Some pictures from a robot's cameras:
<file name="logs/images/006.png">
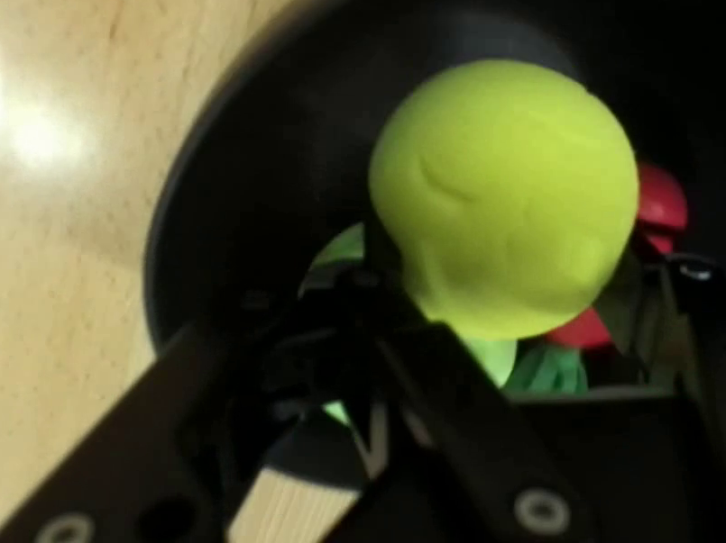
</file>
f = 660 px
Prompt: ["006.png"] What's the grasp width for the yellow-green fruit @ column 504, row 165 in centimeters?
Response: The width across the yellow-green fruit @ column 504, row 165 works out to 5.3 cm.

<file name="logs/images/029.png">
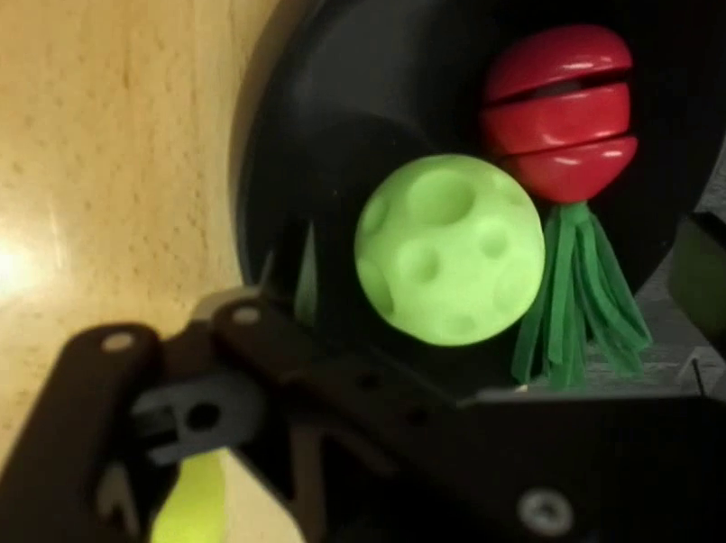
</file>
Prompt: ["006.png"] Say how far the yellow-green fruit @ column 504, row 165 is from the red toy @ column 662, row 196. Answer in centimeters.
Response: The straight-line distance between the yellow-green fruit @ column 504, row 165 and the red toy @ column 662, row 196 is 8.2 cm.

